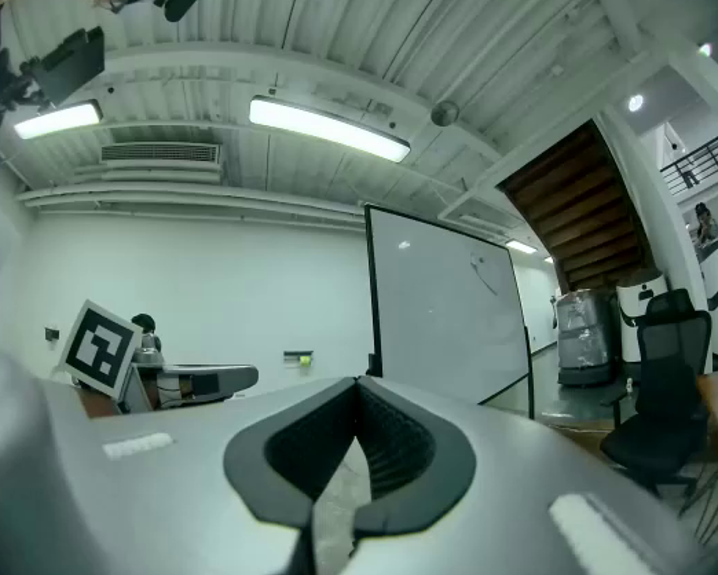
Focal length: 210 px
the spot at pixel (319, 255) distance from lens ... 2.42 meters
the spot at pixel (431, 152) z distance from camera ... 1.78 meters
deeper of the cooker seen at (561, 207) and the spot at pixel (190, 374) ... Not found
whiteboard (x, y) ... (451, 307)
